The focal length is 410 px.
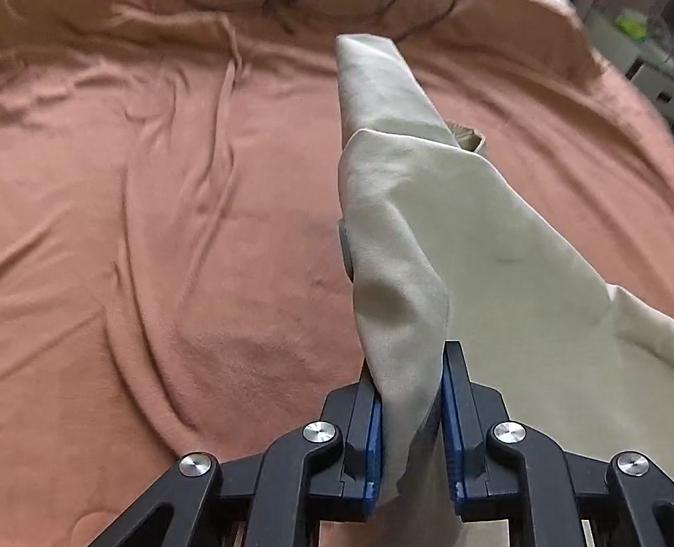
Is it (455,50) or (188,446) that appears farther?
(455,50)

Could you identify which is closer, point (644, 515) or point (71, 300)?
point (644, 515)

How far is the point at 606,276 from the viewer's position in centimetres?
33.0

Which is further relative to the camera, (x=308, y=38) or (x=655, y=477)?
(x=308, y=38)

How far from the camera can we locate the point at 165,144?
1.084 feet

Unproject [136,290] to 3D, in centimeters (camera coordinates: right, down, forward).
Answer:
(-14.3, 1.4, 26.1)

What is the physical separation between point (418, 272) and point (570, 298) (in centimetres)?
10.9

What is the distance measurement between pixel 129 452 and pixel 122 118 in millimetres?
304

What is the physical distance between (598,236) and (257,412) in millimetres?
368

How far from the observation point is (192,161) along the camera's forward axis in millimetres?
325

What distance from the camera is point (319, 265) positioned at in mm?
294

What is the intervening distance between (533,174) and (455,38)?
0.855 ft

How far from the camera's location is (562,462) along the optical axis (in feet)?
0.20

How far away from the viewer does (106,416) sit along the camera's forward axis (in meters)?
0.21

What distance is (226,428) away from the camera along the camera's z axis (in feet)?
0.75

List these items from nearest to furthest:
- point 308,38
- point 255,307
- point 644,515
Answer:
point 644,515
point 255,307
point 308,38

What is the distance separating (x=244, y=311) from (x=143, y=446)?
0.11 metres

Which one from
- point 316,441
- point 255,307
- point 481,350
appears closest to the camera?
point 316,441

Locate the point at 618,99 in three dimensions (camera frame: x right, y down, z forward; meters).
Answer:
(0.520, -0.330, 0.572)

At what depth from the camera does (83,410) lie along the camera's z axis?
210 mm

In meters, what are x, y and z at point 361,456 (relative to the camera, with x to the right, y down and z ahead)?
(0.004, 0.036, 0.074)

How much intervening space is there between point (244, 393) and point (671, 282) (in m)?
0.44

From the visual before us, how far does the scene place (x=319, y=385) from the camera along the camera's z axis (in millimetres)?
247
